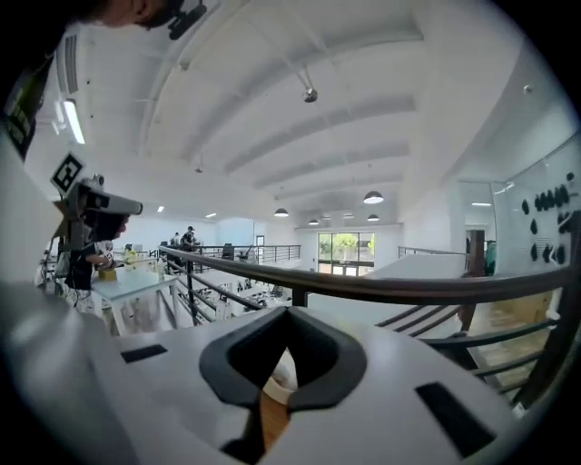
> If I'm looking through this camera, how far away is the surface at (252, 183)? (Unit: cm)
524.5 centimeters
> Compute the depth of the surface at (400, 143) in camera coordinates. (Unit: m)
2.523 meters
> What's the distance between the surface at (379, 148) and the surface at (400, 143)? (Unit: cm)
56.7 centimeters
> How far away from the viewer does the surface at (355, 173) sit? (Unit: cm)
418.6 centimeters
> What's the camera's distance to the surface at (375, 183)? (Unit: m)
4.216 meters
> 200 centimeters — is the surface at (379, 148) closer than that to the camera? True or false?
false
